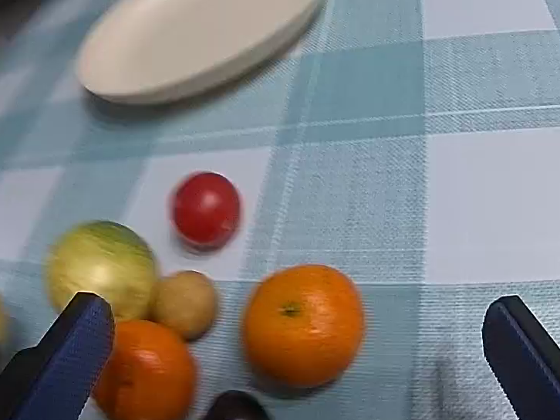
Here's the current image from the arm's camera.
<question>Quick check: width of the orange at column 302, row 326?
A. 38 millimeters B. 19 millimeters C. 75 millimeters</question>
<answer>A. 38 millimeters</answer>
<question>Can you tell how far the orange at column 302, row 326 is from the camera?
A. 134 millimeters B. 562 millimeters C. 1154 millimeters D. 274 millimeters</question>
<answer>A. 134 millimeters</answer>
